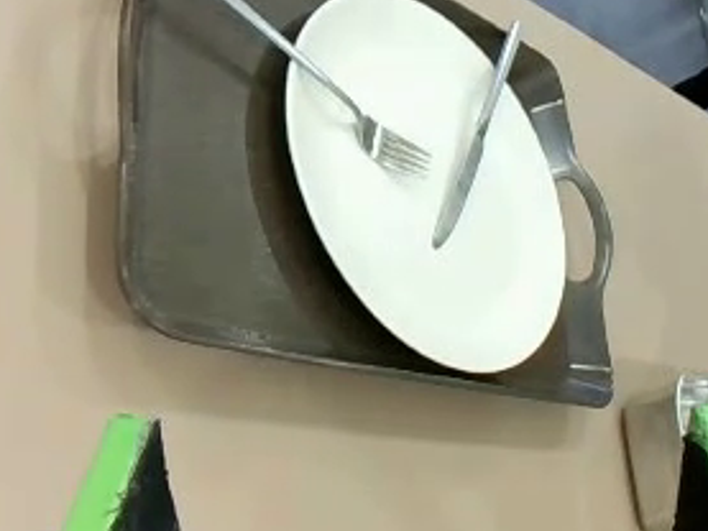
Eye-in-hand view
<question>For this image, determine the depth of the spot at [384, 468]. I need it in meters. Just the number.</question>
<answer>0.498</answer>
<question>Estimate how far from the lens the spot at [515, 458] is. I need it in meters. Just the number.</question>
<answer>0.578</answer>
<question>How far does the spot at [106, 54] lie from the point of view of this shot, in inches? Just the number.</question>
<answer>17.6</answer>
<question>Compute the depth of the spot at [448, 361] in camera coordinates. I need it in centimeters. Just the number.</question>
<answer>52.5</answer>
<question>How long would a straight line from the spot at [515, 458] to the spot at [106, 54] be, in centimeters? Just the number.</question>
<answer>34.7</answer>
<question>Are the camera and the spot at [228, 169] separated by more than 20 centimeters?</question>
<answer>Yes.</answer>
